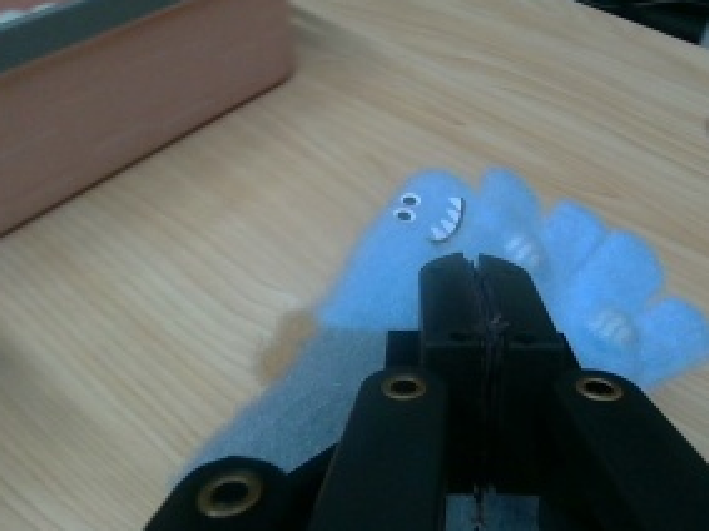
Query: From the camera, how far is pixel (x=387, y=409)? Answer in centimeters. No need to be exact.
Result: 7 centimeters
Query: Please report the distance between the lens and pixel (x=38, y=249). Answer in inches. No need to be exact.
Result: 11 inches
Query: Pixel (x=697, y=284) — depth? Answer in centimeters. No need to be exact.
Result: 24 centimeters
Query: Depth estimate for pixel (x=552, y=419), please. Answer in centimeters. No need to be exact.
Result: 7 centimeters
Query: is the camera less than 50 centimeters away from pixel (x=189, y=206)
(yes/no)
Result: yes
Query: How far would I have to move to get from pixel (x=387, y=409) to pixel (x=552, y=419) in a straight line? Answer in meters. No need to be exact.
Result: 0.02 meters
